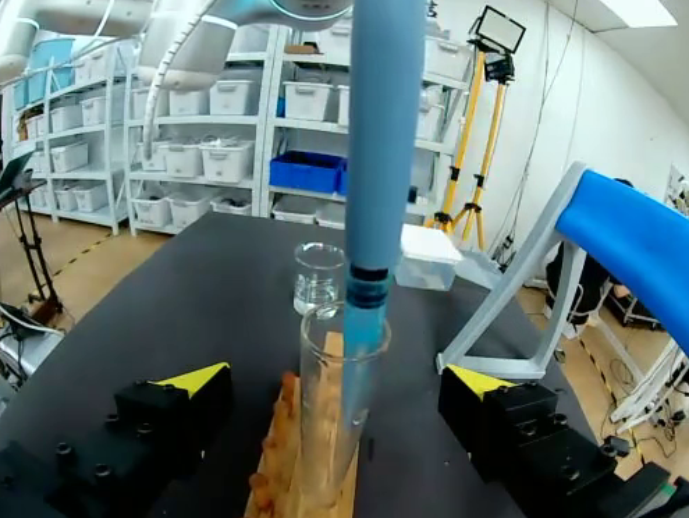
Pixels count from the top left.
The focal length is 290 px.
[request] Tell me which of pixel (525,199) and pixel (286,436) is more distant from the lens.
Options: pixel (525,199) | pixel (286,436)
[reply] pixel (525,199)
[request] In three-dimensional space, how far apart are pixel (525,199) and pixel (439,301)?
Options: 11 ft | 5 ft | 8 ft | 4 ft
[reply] 8 ft
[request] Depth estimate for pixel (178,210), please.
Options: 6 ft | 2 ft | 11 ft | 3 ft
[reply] 6 ft
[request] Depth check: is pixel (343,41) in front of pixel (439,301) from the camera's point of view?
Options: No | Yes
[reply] No
